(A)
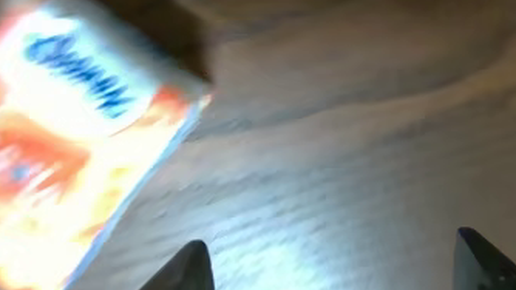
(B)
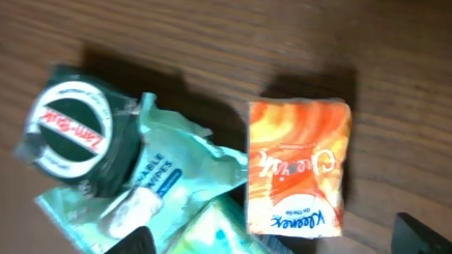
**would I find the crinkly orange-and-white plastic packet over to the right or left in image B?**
Right

